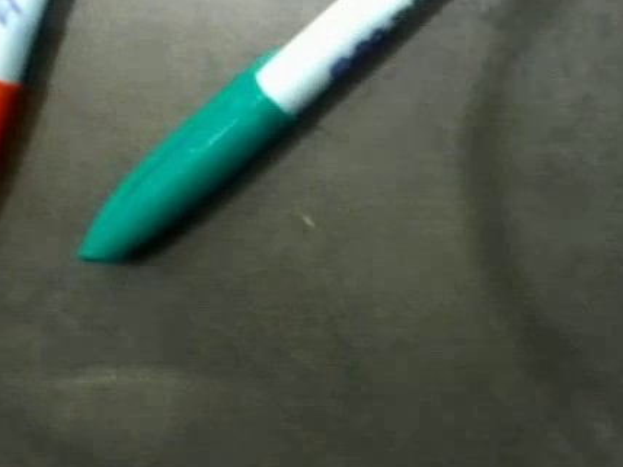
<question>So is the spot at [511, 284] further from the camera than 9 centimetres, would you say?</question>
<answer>yes</answer>
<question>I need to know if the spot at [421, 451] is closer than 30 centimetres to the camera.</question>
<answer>yes</answer>
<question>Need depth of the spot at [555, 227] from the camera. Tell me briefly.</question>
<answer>The spot at [555, 227] appears at a camera distance of 20.7 centimetres.</answer>
